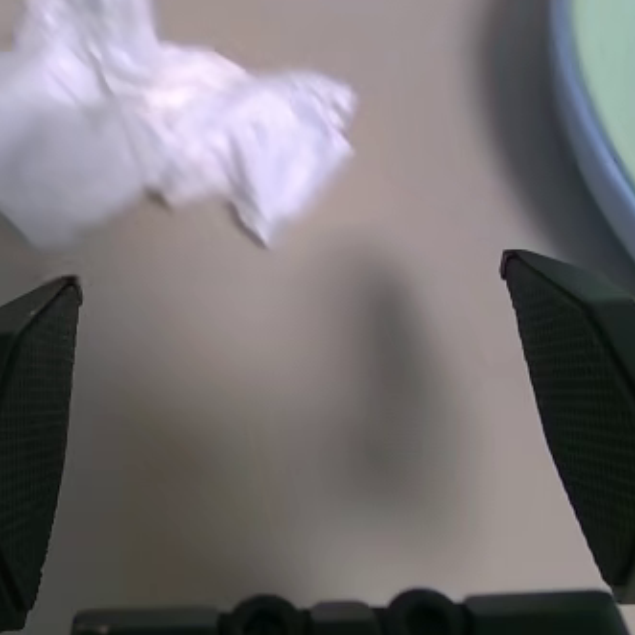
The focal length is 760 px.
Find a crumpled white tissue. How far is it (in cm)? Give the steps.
Location: (139, 131)
Edge pixels: (19, 29), (277, 231)
Span in the image = sqrt((277 - 19)**2 + (231 - 29)**2) = 328 px
Real span ~ 7.0 cm
Depth = focal length * real span / span in the image = 760 * 7.0 / 328 = 16.2 cm
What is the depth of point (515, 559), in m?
0.136
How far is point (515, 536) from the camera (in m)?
0.138
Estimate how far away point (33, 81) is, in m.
0.155
